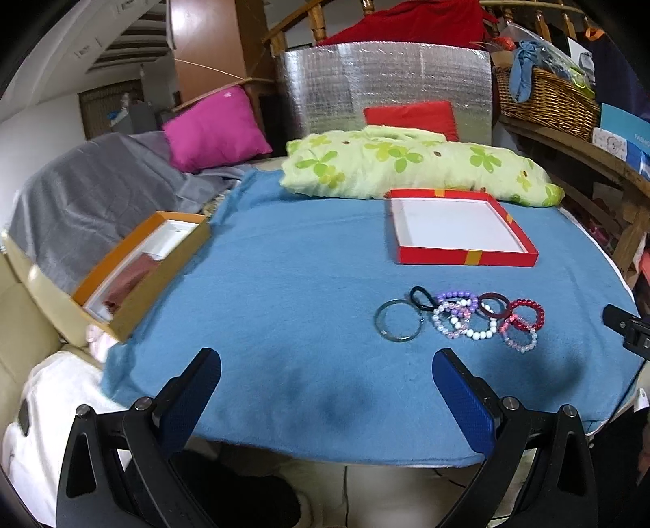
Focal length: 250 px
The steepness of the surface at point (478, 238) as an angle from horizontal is 3°.
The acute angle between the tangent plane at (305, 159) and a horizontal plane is 23°.
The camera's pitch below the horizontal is 39°.
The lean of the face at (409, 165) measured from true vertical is 27°.
